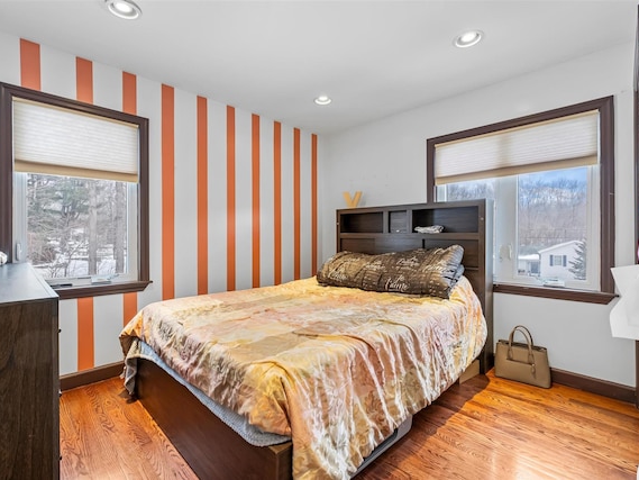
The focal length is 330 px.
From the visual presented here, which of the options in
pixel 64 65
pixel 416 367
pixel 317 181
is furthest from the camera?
pixel 317 181

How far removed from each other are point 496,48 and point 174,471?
10.8ft

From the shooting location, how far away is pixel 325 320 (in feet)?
6.41

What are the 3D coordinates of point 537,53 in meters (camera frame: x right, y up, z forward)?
(1.58, 1.36, 2.47)

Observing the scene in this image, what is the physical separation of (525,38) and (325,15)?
1.38 metres

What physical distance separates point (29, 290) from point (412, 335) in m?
1.71

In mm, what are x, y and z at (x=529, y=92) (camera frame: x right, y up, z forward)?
(1705, 1200, 2772)

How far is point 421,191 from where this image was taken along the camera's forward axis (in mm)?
3434

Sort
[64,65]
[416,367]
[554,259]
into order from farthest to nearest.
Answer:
[554,259] → [64,65] → [416,367]

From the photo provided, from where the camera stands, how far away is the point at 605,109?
2.45m

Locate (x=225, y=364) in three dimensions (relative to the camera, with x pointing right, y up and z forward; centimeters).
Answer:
(-41, -54, 139)

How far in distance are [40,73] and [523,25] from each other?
129 inches

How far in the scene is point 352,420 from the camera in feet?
4.69

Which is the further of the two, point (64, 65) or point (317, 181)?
point (317, 181)

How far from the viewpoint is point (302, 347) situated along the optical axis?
1.48 metres

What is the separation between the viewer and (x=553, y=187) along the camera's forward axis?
275 cm

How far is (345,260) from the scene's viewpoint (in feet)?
10.9

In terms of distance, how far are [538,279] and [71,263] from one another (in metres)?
3.78

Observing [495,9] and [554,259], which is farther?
[554,259]

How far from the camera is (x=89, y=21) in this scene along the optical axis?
6.56 ft

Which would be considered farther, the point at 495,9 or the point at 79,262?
the point at 79,262

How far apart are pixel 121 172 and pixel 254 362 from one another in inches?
86.0

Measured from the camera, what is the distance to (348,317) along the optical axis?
2.03m
